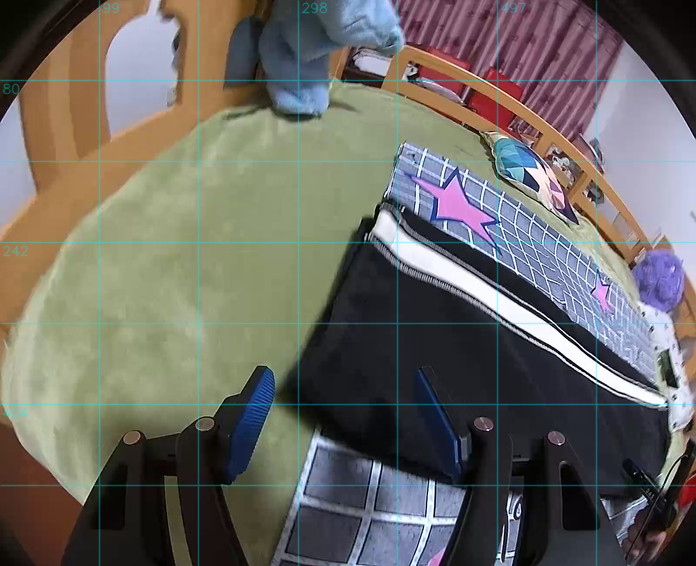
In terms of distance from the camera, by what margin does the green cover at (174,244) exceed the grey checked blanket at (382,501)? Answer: 2.5 inches.
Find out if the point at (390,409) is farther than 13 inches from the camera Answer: No.
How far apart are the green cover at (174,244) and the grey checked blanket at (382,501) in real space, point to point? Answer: 9.7 inches.
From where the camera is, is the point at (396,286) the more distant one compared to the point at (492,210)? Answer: No.
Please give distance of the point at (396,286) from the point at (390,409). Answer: 3.7 inches.
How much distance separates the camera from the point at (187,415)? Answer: 5.0 inches.
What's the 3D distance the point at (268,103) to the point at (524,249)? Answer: 22.3 inches.
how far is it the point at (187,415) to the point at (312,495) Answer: 3.4 inches.
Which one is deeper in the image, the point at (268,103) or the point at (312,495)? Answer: The point at (268,103).
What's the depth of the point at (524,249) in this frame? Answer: 15.1 inches.
